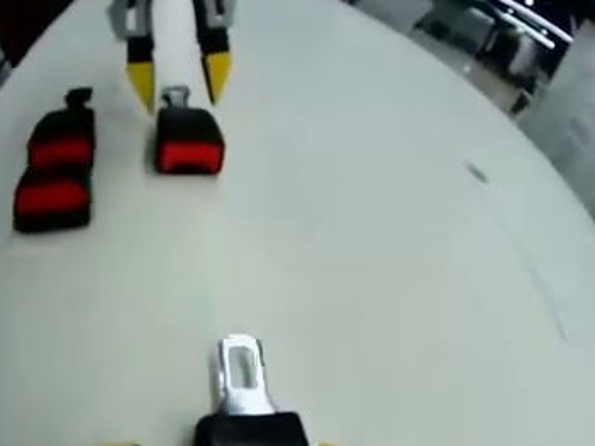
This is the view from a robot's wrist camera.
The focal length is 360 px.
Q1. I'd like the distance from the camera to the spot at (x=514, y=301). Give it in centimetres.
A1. About 30.8 centimetres.

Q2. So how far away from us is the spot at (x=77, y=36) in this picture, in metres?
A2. About 0.441 metres.

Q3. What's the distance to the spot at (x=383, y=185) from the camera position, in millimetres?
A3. About 346 millimetres.

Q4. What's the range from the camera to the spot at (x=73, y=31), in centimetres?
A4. About 45.9 centimetres.

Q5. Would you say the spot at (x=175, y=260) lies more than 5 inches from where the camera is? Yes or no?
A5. Yes.

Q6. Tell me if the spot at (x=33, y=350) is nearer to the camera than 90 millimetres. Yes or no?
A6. No.

